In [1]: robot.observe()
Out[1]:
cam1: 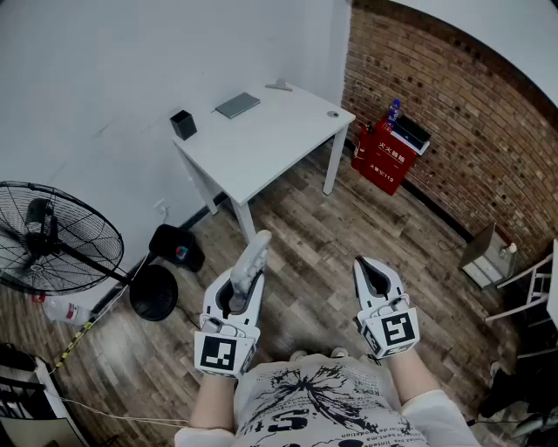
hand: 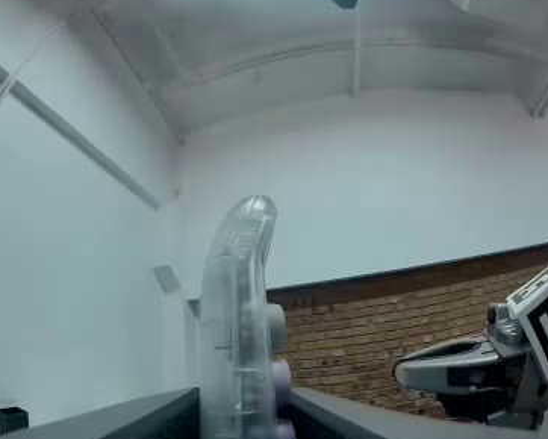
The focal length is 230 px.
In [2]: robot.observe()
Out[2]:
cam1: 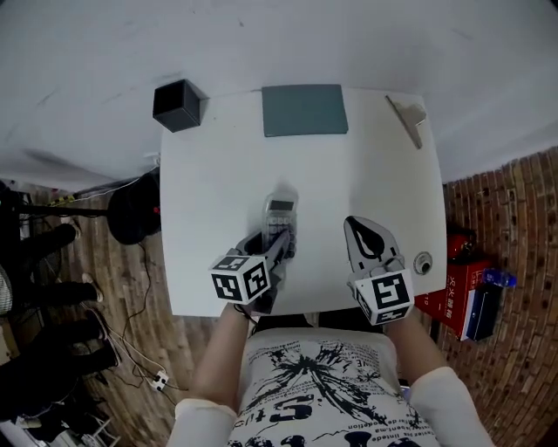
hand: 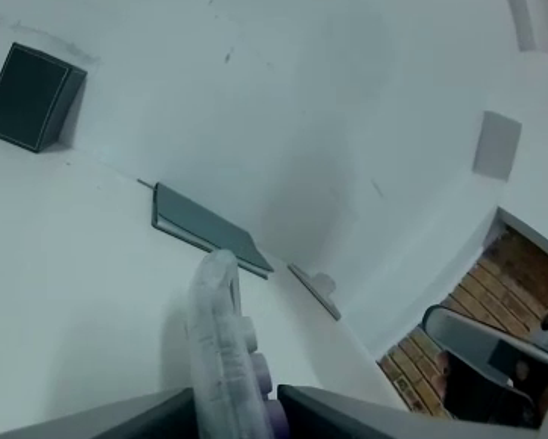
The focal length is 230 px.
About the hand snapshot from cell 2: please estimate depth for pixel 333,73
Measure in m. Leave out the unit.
0.47
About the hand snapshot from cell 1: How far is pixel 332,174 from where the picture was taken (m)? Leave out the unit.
1.98
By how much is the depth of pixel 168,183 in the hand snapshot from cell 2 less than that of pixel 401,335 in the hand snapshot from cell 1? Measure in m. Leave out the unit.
1.03
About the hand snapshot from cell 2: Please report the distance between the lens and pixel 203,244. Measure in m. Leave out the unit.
0.33
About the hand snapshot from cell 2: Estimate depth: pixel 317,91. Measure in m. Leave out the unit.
0.47
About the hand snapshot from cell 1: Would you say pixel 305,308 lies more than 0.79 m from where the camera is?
yes
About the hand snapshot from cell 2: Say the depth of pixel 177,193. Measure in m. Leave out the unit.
0.43
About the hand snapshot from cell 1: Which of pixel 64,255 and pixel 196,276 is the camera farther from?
pixel 196,276
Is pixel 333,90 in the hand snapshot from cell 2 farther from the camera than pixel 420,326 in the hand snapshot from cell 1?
no
